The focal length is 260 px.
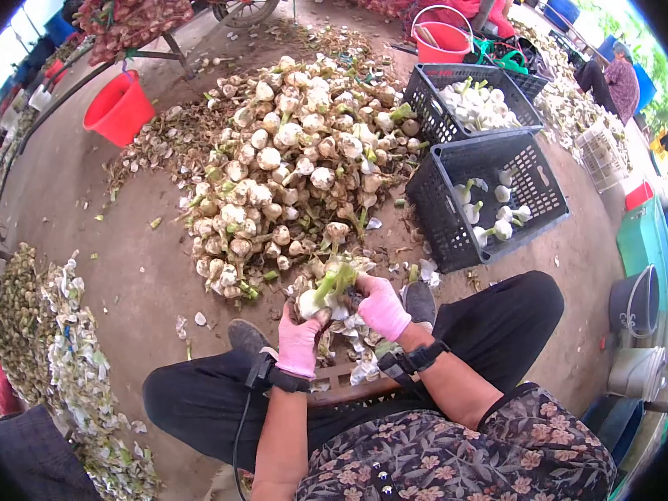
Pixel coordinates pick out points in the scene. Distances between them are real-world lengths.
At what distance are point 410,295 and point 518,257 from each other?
0.452 meters

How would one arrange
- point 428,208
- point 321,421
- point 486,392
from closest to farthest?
point 486,392, point 321,421, point 428,208

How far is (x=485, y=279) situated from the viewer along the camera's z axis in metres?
0.707

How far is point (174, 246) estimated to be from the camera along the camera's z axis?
717mm

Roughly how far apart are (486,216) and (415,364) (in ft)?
2.030

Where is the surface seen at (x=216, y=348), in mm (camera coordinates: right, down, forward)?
(-337, 286, 649)

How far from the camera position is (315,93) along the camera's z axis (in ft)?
1.959

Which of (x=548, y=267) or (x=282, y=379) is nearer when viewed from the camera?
(x=282, y=379)

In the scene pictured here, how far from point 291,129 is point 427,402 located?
663 mm

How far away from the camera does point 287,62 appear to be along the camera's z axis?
602 mm

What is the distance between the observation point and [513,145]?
633 mm

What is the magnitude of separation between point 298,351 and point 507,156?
0.861 meters

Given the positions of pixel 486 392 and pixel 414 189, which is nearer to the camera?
pixel 486 392

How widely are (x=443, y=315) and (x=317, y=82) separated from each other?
0.739 m

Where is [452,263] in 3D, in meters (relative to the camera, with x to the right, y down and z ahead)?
(0.316, 0.036, 0.634)

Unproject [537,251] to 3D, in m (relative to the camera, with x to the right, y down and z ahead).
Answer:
(0.759, 0.007, 0.732)

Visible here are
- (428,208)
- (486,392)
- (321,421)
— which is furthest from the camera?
(428,208)

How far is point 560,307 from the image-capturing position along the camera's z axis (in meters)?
0.283

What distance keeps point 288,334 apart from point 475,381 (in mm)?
290

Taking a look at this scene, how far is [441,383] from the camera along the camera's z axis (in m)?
0.315

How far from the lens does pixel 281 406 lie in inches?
12.08

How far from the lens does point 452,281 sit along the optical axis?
2.368ft
